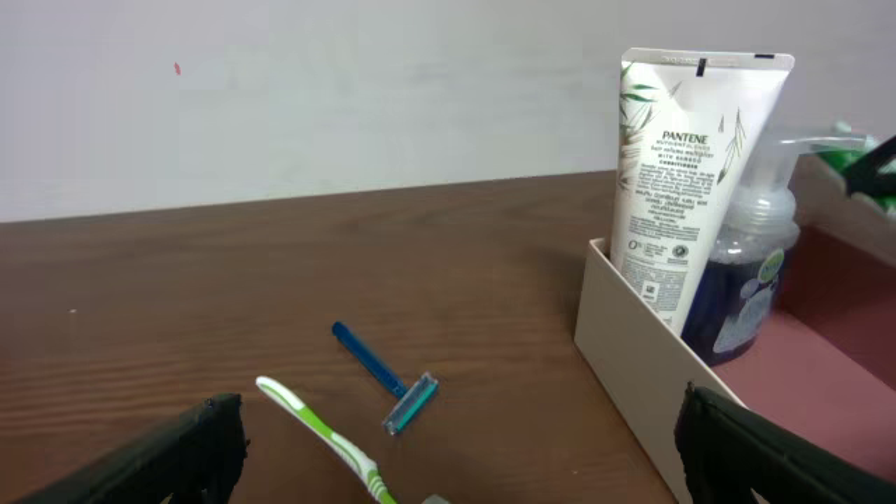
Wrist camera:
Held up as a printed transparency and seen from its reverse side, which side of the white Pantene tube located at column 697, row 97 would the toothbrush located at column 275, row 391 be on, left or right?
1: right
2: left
1: right
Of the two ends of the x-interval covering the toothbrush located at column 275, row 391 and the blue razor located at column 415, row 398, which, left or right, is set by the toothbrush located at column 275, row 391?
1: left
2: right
1: left
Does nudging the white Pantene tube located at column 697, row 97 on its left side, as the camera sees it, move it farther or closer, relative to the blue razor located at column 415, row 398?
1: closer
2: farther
2: farther
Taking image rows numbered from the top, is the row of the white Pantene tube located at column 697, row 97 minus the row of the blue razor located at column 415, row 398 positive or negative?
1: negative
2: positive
1: negative
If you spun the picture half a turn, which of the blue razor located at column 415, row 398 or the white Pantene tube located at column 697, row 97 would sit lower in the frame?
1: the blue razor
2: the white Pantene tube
2: the white Pantene tube
